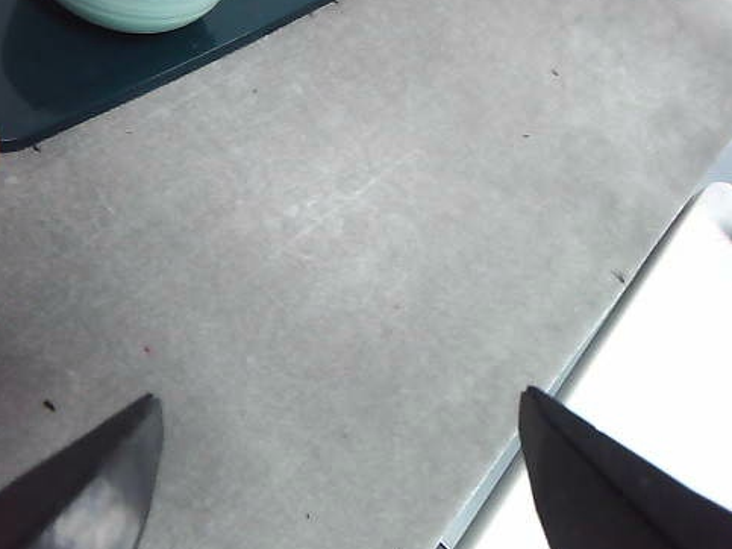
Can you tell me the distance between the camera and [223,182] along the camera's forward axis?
34.5cm

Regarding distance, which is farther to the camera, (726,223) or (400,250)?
(726,223)

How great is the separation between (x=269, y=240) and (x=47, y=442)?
13.3cm

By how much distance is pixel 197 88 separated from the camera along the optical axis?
0.364 m

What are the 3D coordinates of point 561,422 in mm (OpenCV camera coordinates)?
(30, 22, 107)

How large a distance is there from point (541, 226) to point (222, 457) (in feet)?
0.771

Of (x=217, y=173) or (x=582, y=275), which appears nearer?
(x=217, y=173)

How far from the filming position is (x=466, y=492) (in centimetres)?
32.4

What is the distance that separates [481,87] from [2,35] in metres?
0.283

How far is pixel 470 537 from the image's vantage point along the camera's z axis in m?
0.316

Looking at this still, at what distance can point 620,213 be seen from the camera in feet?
1.477

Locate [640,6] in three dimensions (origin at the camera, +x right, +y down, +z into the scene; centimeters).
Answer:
(22.7, -22.3, 57.3)

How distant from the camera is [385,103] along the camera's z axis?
0.412 metres

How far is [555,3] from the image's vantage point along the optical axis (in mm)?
528

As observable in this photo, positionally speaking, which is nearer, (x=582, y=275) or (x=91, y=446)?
(x=91, y=446)

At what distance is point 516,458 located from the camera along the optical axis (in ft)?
1.123

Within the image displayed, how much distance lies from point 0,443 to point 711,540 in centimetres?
25.4

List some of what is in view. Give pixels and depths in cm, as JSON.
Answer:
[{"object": "bare bench", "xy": [347, 261], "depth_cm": 35.3}]
